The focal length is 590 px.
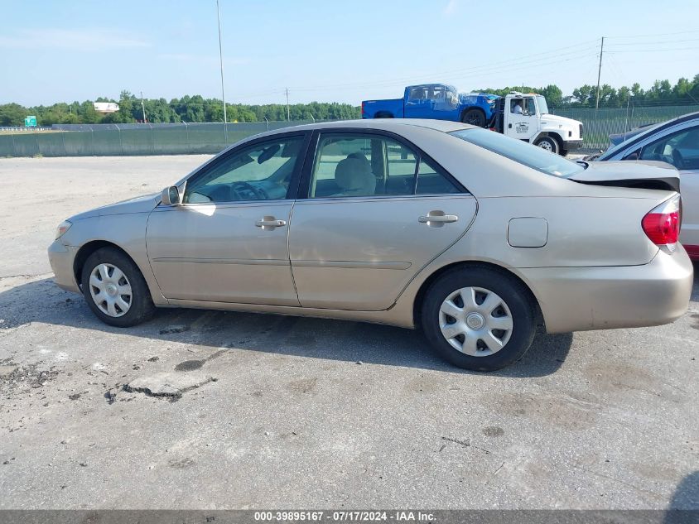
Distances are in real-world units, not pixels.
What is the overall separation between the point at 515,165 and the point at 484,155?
0.67ft

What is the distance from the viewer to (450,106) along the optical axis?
24.9 metres

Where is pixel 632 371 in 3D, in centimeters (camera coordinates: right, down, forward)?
(184, 71, 382)

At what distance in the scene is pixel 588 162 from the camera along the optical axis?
458 centimetres

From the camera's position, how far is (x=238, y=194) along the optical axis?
175 inches

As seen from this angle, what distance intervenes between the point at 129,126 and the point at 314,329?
6616 centimetres

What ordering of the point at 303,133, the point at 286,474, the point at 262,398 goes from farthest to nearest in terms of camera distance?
the point at 303,133 → the point at 262,398 → the point at 286,474

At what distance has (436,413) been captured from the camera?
3346mm

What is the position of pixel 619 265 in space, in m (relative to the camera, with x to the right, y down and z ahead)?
(1.57, 0.02, 3.41)

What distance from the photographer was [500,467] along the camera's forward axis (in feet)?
9.27

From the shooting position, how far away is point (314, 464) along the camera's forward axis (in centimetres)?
291

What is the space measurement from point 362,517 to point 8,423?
2.28m

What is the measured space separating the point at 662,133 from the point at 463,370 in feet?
12.1

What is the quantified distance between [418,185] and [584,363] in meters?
1.64

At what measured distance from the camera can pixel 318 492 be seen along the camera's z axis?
8.85 ft

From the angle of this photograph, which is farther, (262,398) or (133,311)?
(133,311)

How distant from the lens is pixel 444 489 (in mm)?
2672

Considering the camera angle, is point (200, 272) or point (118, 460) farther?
point (200, 272)

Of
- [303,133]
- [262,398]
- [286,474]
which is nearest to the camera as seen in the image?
[286,474]

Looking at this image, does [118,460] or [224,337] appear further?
[224,337]

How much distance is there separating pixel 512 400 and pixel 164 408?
210 centimetres

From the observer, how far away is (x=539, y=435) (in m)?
3.09

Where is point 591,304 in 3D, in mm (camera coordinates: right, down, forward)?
(1448, 252, 3499)
